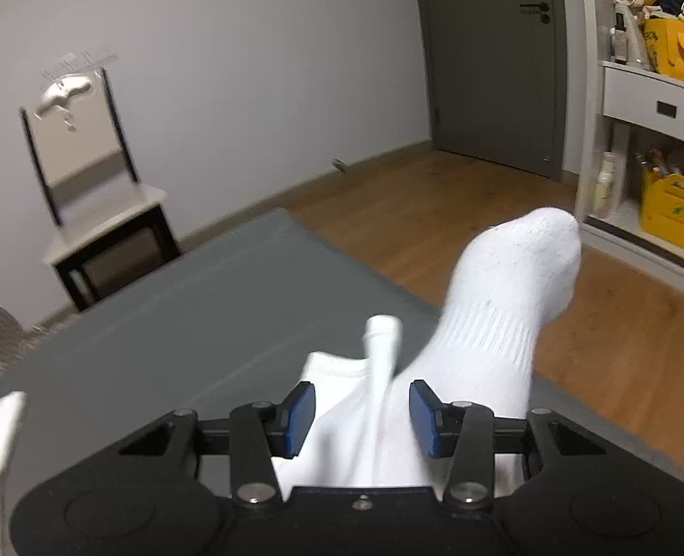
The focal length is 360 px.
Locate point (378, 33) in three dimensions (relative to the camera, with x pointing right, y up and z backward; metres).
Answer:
(0.175, 1.347, -1.655)

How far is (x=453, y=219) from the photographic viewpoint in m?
1.42

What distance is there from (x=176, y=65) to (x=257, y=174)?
0.65m

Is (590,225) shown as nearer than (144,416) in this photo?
No

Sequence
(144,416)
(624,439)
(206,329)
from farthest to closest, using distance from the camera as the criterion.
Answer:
(206,329) → (144,416) → (624,439)

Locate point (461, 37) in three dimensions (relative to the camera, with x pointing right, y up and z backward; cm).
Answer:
(62.5, 134.4, -160.0)

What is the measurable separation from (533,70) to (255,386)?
1904 mm

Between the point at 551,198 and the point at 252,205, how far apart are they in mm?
1449

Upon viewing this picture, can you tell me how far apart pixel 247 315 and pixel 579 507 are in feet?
0.81

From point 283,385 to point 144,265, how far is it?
4.775ft

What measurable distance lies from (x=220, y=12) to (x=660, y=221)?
1948 millimetres

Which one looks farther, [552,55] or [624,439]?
[552,55]

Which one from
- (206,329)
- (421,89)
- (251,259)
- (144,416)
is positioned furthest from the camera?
(421,89)

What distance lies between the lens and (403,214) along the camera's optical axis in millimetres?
1493

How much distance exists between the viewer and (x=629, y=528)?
0.04 metres

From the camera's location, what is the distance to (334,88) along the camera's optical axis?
5.453ft

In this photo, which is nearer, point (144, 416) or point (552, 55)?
point (144, 416)

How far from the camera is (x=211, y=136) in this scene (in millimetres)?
1410

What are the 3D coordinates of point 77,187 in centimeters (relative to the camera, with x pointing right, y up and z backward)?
(-102.3, 36.8, -109.3)

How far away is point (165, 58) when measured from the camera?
1.15 meters

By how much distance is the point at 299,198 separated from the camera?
1.79 metres

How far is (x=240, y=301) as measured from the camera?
0.28 meters

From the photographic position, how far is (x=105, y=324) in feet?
0.95
